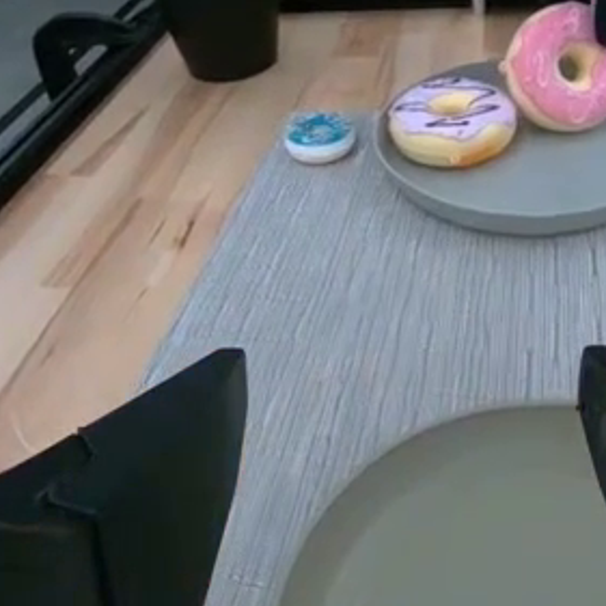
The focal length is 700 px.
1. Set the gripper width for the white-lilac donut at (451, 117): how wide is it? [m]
The white-lilac donut at (451, 117) is roughly 0.081 m across.
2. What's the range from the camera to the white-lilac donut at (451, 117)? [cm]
The range from the camera to the white-lilac donut at (451, 117) is 44.6 cm.
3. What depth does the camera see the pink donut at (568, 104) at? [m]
The z-distance from the camera to the pink donut at (568, 104) is 0.447 m.
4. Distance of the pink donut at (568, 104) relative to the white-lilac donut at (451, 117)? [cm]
The segment joining the white-lilac donut at (451, 117) and the pink donut at (568, 104) has a length of 7.5 cm.
